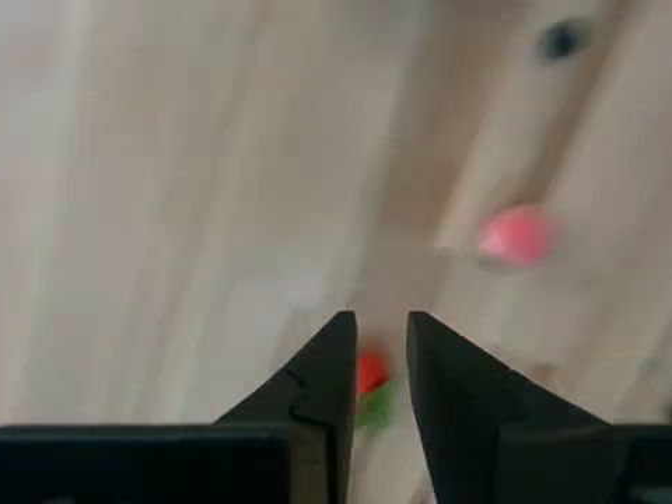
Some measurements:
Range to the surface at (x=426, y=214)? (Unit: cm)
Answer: 21.9 cm
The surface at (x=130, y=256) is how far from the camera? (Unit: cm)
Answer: 22.5 cm
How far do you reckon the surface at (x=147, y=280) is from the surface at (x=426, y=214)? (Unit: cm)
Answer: 14.1 cm
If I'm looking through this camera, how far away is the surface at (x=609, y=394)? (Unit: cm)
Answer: 24.6 cm
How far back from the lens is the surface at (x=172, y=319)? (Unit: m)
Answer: 0.231 m
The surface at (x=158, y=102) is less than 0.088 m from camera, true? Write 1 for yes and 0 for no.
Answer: 0
